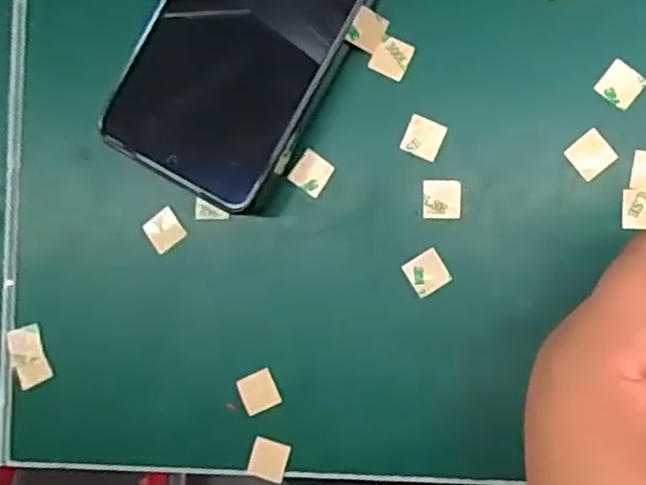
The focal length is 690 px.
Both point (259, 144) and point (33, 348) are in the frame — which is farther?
point (33, 348)

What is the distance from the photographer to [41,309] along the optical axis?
1.131 feet

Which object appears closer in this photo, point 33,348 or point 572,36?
point 572,36

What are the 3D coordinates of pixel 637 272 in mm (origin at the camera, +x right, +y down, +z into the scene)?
(92, 9, 189)

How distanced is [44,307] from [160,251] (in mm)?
61

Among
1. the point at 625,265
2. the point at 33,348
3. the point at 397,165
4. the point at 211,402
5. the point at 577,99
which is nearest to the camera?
the point at 625,265

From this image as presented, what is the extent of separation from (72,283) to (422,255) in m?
0.158

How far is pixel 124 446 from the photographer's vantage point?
1.079 feet

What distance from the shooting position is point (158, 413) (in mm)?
322

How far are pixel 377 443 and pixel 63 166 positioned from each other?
183mm

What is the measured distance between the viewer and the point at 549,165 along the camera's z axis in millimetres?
256

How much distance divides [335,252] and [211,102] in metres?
0.078

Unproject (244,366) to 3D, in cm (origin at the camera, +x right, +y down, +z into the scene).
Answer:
(-2.9, 5.1, 30.6)

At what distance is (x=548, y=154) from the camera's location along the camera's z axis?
0.256 m

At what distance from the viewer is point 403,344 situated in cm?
27.9

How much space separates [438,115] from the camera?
273 mm

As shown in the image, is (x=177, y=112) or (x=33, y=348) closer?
(x=177, y=112)

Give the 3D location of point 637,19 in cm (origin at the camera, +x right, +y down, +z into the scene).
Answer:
(12.0, -8.6, 24.2)

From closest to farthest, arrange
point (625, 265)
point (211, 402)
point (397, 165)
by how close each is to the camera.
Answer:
point (625, 265), point (397, 165), point (211, 402)

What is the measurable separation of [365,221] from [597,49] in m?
0.116

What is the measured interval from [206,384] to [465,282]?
0.118m

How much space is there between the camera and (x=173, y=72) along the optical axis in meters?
0.295

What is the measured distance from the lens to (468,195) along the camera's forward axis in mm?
269
